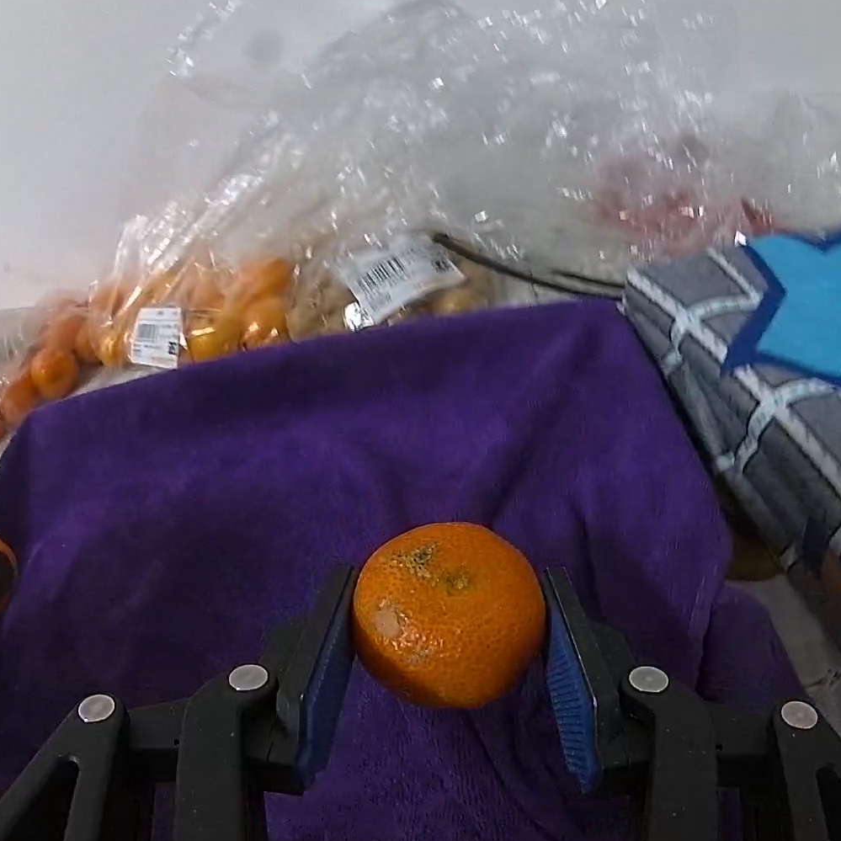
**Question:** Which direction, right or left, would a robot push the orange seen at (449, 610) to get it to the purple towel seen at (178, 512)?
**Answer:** Left

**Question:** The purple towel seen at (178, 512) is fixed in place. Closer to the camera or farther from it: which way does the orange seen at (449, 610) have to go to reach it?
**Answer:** Farther

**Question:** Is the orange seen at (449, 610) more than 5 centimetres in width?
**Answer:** No

